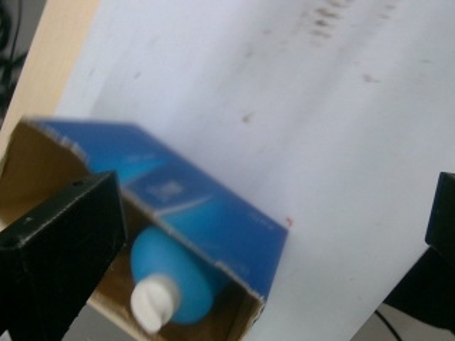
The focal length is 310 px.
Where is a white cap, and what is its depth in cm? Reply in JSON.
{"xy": [154, 301], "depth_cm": 20.9}
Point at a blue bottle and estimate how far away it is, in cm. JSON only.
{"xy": [175, 273], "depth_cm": 23.3}
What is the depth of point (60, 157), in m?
0.322
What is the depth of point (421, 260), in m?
0.367
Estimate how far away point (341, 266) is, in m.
0.375
